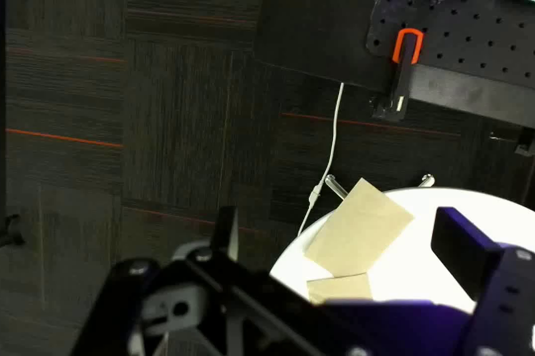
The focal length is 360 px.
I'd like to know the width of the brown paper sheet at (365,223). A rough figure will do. 10 centimetres or so.
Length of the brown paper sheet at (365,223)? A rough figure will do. Probably 16 centimetres.
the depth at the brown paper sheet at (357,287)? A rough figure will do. The camera is 62 centimetres from the brown paper sheet at (357,287).
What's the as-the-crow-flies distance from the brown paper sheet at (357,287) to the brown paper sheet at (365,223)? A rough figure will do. Looks like 11 centimetres.
